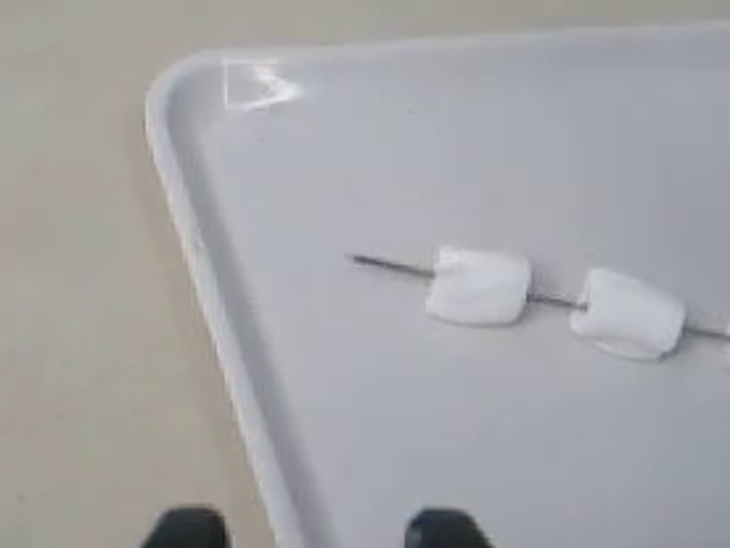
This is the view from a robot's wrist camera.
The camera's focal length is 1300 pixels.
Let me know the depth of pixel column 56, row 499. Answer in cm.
30.6 centimetres
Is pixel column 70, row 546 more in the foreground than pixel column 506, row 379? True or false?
true
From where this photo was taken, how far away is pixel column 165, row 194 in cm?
36.5 centimetres
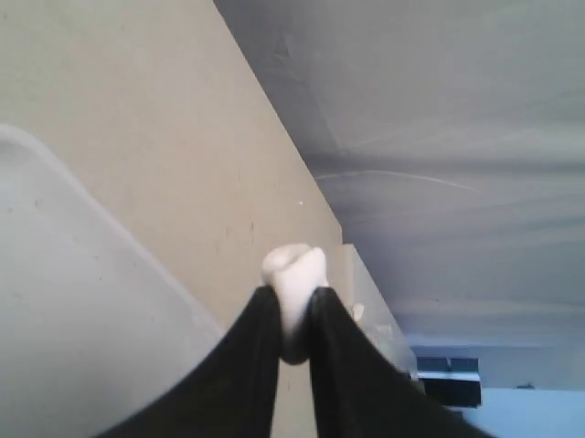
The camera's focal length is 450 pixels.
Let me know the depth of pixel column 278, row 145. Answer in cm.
57.5 centimetres
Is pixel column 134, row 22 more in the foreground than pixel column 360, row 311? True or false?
true
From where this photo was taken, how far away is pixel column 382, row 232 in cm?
109.3 centimetres
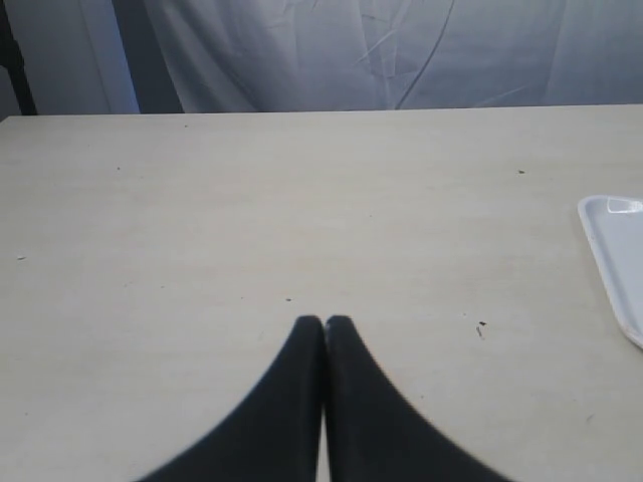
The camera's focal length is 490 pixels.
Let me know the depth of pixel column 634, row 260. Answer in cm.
39.4 centimetres
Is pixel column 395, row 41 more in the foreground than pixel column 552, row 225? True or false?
false
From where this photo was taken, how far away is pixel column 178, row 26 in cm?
84.4 centimetres
